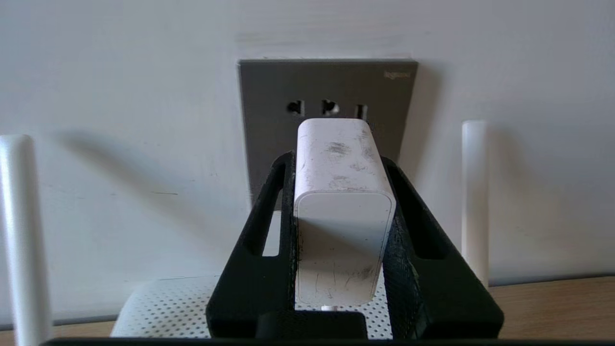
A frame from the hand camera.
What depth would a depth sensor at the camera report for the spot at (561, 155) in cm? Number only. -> 21.1
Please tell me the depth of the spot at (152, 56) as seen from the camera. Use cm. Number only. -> 14.7
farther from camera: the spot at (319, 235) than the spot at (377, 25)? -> no
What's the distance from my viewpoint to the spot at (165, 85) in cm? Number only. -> 15.5
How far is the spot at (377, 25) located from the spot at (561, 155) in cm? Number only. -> 16.3
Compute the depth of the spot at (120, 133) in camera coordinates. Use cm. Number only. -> 16.4
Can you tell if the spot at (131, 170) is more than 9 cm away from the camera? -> yes
